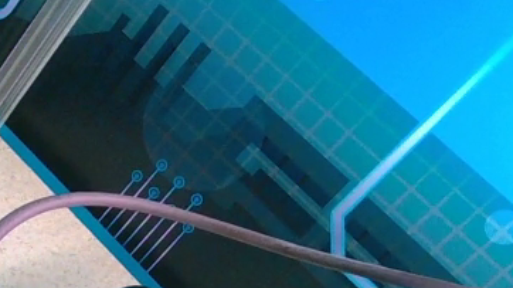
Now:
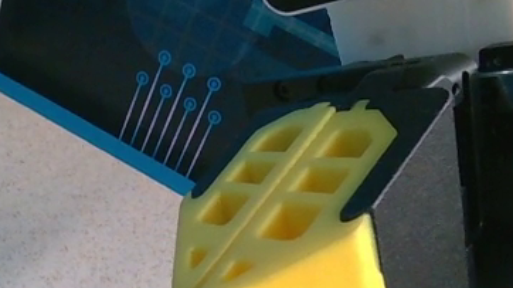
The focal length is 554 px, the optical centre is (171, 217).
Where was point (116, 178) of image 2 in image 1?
[91, 250]
